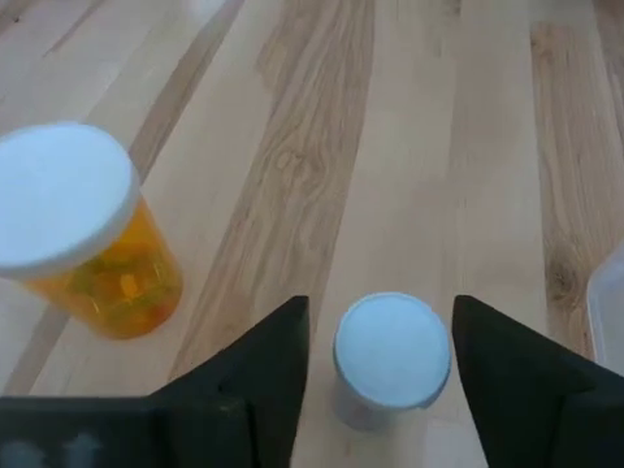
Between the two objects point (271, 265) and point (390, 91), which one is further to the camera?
point (390, 91)

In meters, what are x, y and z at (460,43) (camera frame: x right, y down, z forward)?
(0.090, -0.115, 0.253)

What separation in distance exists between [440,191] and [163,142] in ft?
0.440

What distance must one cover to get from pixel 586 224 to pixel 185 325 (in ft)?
0.584

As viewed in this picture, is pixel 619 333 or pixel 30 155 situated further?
pixel 619 333

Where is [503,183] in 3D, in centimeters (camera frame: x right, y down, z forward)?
(9.1, -2.4, 19.7)

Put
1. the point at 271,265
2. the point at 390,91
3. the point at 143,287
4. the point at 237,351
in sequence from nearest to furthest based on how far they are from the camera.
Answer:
1. the point at 237,351
2. the point at 143,287
3. the point at 271,265
4. the point at 390,91

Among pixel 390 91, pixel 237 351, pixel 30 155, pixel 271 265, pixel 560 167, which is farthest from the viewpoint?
pixel 390 91

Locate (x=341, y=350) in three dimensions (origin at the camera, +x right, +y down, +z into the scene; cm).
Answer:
(0.7, 2.6, 9.6)

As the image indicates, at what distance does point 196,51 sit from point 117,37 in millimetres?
49

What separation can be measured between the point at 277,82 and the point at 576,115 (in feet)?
0.535

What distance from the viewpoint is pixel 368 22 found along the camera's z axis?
262 mm

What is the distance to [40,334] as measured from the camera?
0.159 m

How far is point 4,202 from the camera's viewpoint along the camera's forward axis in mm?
106

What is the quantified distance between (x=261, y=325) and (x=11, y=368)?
0.118 m

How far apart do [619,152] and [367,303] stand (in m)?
0.188

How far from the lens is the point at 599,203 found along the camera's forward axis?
19.1 centimetres

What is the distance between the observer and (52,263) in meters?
0.102

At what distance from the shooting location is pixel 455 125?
0.217m

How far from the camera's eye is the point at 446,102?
0.226m

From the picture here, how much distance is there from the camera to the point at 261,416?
68mm

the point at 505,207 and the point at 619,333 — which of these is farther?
the point at 505,207

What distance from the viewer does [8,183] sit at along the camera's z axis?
109mm
